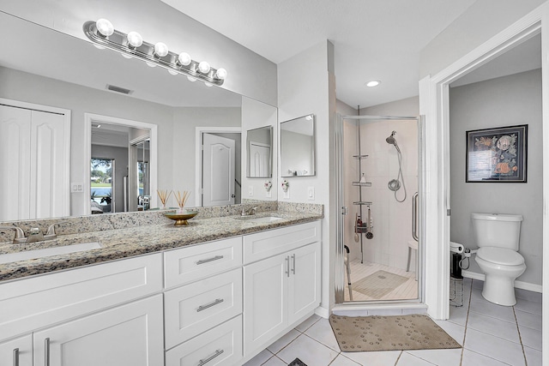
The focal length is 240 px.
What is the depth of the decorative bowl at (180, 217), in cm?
165.5
